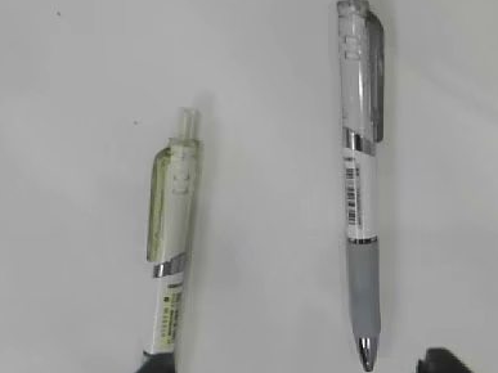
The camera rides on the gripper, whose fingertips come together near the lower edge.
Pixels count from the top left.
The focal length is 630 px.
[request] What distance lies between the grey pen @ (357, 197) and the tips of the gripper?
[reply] Approximately 0.117 metres.
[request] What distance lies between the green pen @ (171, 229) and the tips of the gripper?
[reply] Approximately 0.123 metres.
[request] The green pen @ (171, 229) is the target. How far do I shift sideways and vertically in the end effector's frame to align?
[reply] Left by 0.043 metres, then down by 0.020 metres.
